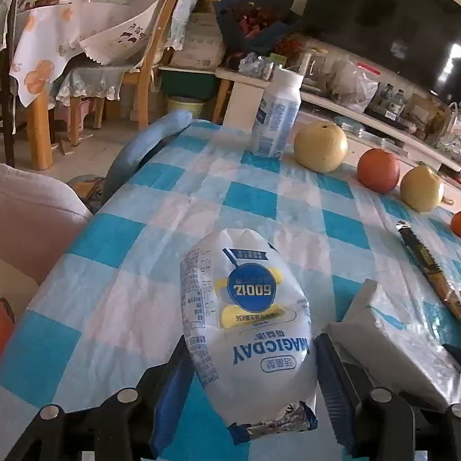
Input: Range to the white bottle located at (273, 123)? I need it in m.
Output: approx. 0.352 metres
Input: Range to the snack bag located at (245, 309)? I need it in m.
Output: approx. 0.116 metres
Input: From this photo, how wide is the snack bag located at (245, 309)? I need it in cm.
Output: approx. 5.2 centimetres
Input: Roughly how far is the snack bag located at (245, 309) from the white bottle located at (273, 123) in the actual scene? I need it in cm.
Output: approx. 32.4 centimetres
